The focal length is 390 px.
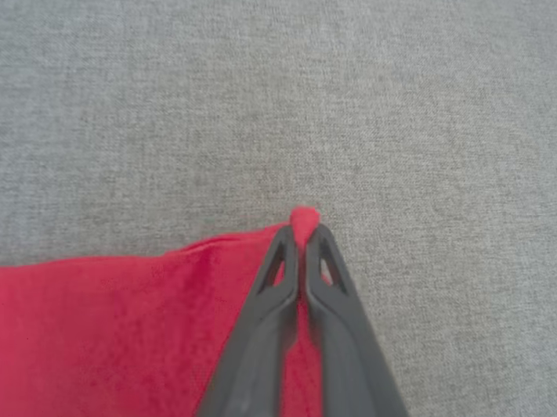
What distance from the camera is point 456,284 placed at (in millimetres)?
134

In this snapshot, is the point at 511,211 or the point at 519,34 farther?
the point at 519,34

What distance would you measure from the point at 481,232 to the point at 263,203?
0.09 meters

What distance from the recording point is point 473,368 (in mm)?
125

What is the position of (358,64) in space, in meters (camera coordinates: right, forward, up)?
(0.034, 0.161, 0.061)

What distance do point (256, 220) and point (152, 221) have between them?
3.3 cm

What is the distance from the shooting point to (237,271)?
0.12m

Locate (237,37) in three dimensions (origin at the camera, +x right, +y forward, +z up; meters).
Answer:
(-0.016, 0.158, 0.068)

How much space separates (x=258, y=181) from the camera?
0.14 meters

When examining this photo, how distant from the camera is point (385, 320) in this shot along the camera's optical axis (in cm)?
12.6

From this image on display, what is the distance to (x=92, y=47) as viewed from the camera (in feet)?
0.48

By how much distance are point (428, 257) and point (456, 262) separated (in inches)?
0.46

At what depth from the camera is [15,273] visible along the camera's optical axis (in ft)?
0.38

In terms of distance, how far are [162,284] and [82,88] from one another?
0.246 feet

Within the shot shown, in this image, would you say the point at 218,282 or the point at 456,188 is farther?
the point at 456,188

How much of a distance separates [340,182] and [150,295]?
2.91 inches

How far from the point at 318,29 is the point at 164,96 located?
7.2cm

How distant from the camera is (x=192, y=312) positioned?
0.385 ft

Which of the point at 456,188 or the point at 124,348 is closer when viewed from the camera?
the point at 124,348

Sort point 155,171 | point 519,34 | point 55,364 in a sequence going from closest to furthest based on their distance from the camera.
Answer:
point 55,364, point 155,171, point 519,34

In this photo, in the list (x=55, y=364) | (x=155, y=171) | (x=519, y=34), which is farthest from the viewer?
(x=519, y=34)

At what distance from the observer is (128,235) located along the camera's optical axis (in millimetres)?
123

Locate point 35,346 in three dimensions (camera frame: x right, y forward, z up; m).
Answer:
(-0.068, 0.111, -0.039)
